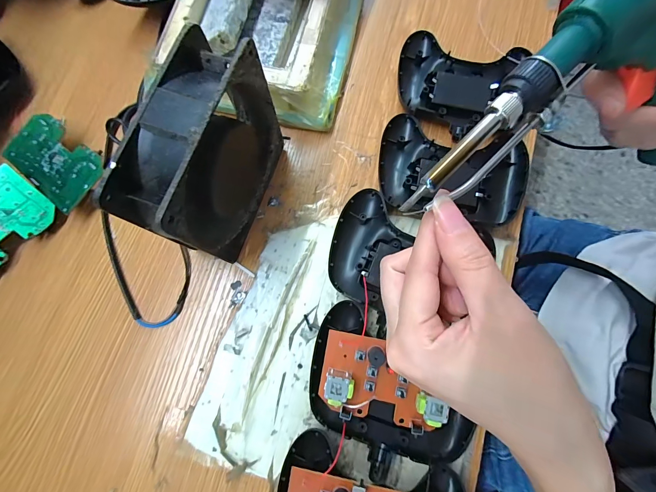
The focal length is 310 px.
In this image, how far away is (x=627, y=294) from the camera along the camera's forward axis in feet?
0.813

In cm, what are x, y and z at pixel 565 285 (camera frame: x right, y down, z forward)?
(21.3, 3.6, 28.1)

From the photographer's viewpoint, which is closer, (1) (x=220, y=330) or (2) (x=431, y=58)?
(1) (x=220, y=330)

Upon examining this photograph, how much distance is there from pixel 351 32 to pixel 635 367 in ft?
1.221

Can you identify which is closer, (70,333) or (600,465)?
(600,465)

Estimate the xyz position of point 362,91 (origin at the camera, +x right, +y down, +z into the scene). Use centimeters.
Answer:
(3.3, -15.0, 30.5)

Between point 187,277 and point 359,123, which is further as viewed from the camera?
point 359,123

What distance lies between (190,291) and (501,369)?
0.233 m

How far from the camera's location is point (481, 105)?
0.287m

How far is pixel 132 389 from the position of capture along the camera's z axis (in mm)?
248

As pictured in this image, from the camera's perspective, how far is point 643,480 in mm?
193

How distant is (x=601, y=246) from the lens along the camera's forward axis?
292 millimetres

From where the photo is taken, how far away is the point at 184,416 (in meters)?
0.239

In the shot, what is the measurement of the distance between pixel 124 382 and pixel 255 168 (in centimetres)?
20.4

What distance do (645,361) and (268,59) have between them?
15.23 inches

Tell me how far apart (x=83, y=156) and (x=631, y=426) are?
0.483 metres

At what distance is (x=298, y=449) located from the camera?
8.59 inches

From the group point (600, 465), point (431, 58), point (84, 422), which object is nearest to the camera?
point (600, 465)

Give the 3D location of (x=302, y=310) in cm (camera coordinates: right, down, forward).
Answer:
(-2.1, 5.3, 25.6)

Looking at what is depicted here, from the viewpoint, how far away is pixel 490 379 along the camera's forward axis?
4.90 inches

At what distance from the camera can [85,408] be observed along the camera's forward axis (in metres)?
0.246

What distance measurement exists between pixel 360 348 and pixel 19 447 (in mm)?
273

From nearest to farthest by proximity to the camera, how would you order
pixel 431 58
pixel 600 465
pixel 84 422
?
1. pixel 600 465
2. pixel 84 422
3. pixel 431 58
